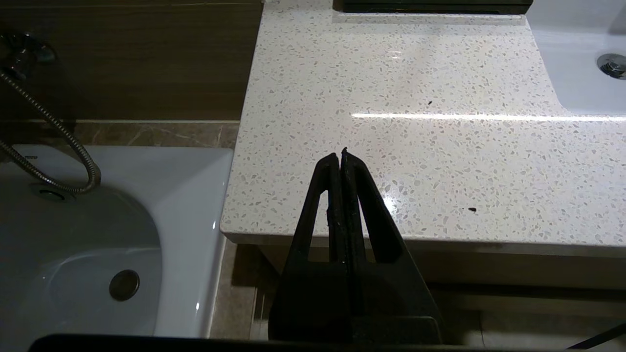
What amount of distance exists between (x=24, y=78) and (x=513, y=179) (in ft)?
2.206

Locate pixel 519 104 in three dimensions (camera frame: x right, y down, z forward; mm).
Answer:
(206, -76, 311)

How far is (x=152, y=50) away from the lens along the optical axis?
1.598 ft

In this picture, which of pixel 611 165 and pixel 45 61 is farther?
pixel 45 61

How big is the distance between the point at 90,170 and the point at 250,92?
1.227 ft

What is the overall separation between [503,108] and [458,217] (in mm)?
130

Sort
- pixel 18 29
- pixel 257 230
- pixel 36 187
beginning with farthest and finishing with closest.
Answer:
pixel 36 187 > pixel 18 29 > pixel 257 230

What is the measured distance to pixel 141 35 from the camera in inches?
18.31

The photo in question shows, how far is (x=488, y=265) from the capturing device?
11.98 inches

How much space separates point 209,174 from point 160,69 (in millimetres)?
188

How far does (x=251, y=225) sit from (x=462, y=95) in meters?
0.245

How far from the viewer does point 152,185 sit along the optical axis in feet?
1.789

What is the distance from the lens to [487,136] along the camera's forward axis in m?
0.296

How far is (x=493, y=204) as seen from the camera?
10.45 inches

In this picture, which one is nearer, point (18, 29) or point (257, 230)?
point (257, 230)

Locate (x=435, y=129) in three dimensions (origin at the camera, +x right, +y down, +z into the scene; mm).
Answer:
(119, -49, 303)

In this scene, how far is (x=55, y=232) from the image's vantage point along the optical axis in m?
0.615

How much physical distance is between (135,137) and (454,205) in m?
0.599

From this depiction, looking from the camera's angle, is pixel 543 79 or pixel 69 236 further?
pixel 69 236

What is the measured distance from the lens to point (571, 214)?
0.843 feet

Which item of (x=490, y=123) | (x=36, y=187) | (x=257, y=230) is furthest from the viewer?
(x=36, y=187)

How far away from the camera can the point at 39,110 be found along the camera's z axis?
1.644 ft

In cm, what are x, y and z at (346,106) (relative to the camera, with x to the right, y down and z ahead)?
(3.6, -7.6, 32.3)
